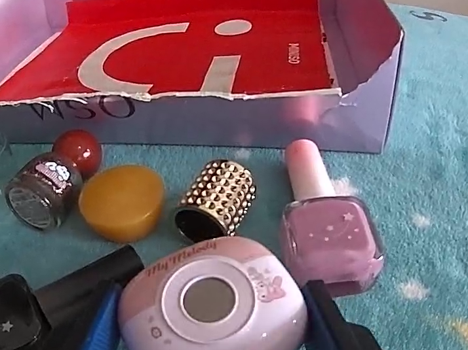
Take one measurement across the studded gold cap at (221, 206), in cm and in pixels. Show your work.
Physical size ≈ 2.4 cm
Opposite edges: (189, 186), (242, 219)
Size in pixels = sqrt((242 - 189)^2 + (219 - 186)^2) = 62 px
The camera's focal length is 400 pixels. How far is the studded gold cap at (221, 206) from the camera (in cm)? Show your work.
Distance from the camera = focal length * physical size / size in pixels = 400 * 2.4 / 62 = 15.5 cm
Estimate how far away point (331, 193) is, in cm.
15.5
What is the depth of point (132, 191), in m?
0.164
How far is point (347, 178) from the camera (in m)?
0.182
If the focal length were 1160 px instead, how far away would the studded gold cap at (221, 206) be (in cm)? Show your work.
Distance from the camera = focal length * physical size / size in pixels = 1160 * 2.4 / 62 = 44.9 cm
